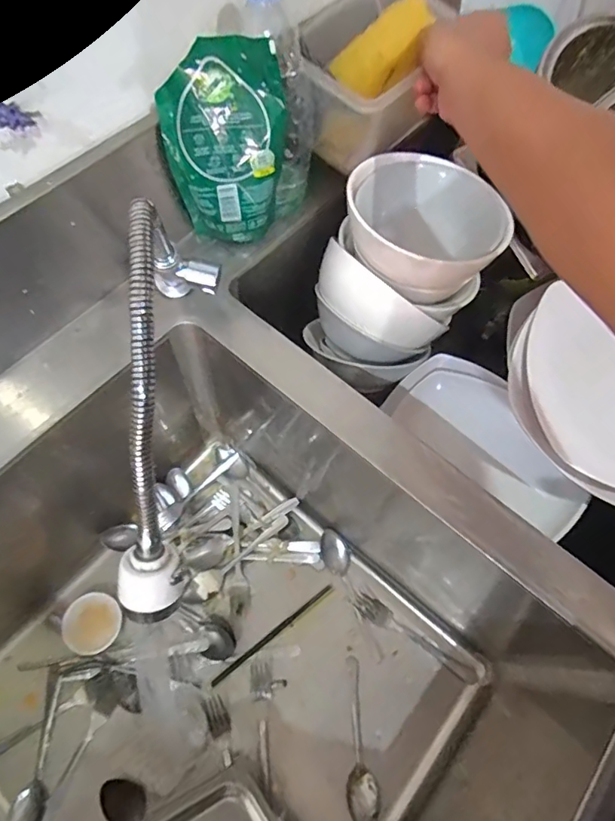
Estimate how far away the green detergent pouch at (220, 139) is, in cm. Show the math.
Edge pixels: (210, 36), (243, 244)
Real size ≈ 20.3 cm
Size in the image = sqrt((243 - 210)^2 + (244 - 36)^2) = 211 px
Focal length ≈ 500 px
Depth = focal length * real size / size in the image = 500 * 20.3 / 211 = 48.1 cm
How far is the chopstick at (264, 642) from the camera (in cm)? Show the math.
Edge pixels: (210, 685), (331, 588)
Real size ≈ 20.2 cm
Size in the image = sqrt((331 - 210)^2 + (685 - 588)^2) = 155 px
Depth = focal length * real size / size in the image = 500 * 20.2 / 155 = 65.2 cm
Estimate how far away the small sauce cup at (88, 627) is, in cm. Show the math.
Edge pixels: (92, 592), (91, 655)
Real size ≈ 8.1 cm
Size in the image = sqrt((92 - 91)^2 + (655 - 592)^2) = 63 px
Depth = focal length * real size / size in the image = 500 * 8.1 / 63 = 64.3 cm
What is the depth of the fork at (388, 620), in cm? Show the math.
Edge pixels: (354, 596), (478, 679)
Real size ≈ 19.2 cm
Size in the image = sqrt((478 - 354)^2 + (679 - 596)^2) = 149 px
Depth = focal length * real size / size in the image = 500 * 19.2 / 149 = 64.4 cm
